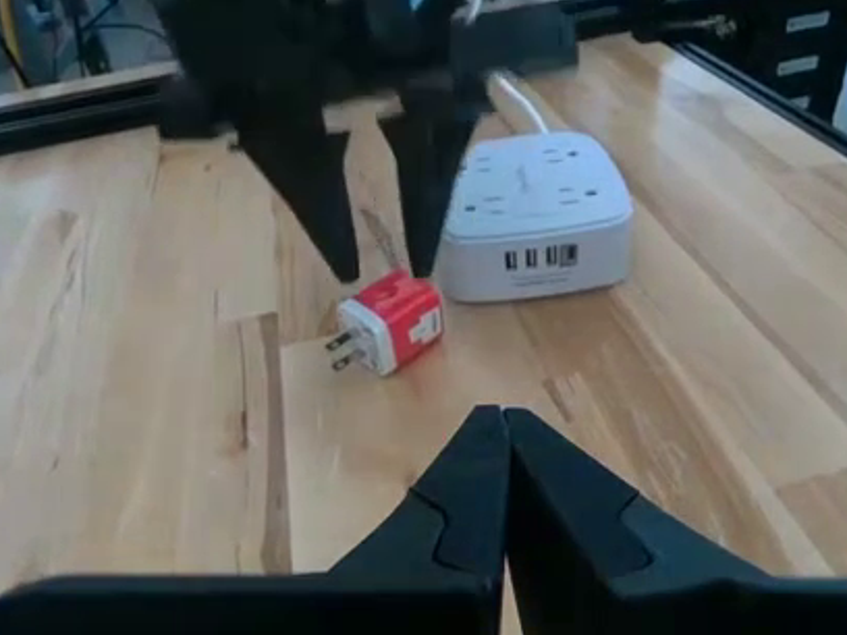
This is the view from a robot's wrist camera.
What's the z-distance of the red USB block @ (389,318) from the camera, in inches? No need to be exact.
~12 in
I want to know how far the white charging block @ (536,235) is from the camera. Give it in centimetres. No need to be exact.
~34 cm
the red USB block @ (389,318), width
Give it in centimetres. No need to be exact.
~5 cm
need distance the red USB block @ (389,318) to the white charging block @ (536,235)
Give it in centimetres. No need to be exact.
~9 cm
